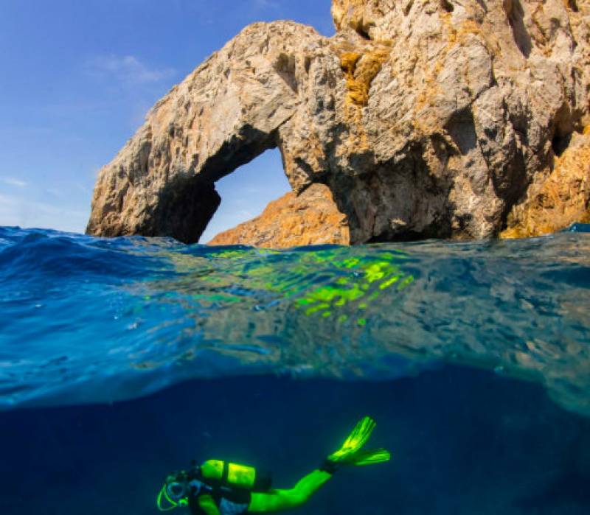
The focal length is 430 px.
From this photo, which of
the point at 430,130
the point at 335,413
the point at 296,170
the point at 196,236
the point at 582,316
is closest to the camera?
the point at 582,316

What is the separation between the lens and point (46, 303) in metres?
7.68

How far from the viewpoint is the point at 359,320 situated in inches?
289

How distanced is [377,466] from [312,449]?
4.01 feet

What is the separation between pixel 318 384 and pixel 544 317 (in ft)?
13.3

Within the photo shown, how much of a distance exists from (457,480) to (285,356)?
12.5ft

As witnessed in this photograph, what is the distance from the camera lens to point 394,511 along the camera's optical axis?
7176mm

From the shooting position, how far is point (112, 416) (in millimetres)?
7461

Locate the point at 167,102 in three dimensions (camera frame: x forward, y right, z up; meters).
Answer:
(16.41, -4.92, 5.95)

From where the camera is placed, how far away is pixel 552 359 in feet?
23.8

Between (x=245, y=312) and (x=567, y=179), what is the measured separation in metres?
8.02

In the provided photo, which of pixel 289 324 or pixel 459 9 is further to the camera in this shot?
pixel 459 9

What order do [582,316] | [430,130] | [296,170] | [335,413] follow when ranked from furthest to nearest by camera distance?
[296,170] → [430,130] → [335,413] → [582,316]

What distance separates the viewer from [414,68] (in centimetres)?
1088

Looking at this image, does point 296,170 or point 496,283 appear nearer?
point 496,283

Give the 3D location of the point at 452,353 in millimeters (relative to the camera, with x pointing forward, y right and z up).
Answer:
(7641, 2819, -1716)

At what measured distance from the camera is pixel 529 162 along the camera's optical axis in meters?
10.4

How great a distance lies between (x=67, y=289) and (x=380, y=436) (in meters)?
6.66

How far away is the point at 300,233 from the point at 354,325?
17008 millimetres

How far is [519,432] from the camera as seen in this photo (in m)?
7.57

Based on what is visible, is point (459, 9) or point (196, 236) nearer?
point (459, 9)

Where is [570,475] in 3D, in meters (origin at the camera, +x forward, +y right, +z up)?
(7.07, 4.56, -3.62)

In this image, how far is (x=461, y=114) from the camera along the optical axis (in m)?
10.1
